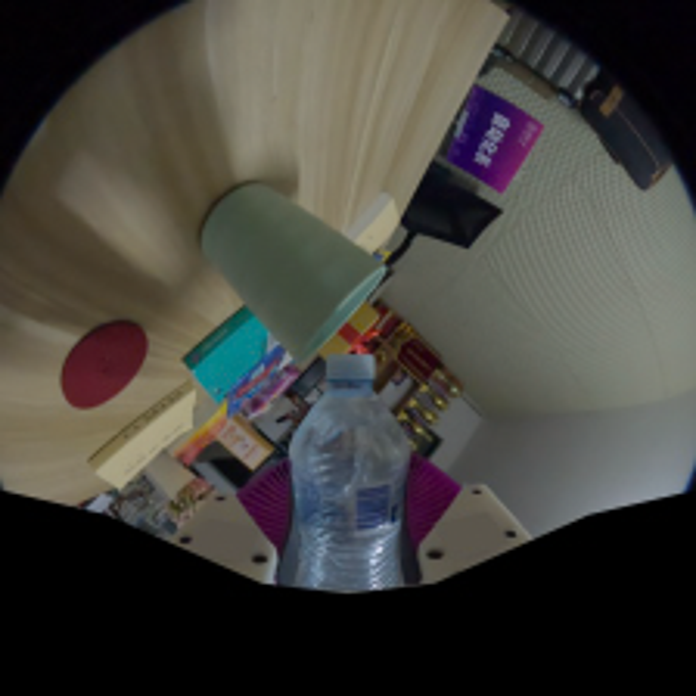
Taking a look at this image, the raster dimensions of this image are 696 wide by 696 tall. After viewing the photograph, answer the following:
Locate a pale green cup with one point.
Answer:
(290,250)

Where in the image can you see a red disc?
[107,361]

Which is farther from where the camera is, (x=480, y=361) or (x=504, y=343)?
(x=480, y=361)

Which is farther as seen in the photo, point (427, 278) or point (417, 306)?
point (417, 306)

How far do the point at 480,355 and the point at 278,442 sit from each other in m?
2.601

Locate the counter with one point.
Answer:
(187,125)

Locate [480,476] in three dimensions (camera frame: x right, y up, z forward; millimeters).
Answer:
(1611, -1613, 2790)

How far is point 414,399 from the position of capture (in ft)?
10.871

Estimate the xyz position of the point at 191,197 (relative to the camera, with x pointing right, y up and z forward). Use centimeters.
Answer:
(-12.3, 11.6, 15.9)

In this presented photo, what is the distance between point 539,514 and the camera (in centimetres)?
159.2

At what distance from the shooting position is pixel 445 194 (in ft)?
4.117

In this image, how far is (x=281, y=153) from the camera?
7.78 inches

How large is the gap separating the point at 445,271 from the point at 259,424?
2720mm

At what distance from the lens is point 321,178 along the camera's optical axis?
0.277 m

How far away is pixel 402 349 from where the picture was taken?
131.65 inches

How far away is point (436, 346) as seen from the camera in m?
3.271

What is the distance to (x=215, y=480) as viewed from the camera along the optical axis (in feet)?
9.914

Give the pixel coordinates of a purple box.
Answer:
(489, 135)

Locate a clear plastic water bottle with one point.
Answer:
(349,473)

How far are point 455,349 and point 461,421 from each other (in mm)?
1280

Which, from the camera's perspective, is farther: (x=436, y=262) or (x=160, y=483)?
(x=436, y=262)

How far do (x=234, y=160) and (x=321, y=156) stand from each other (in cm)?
11.6
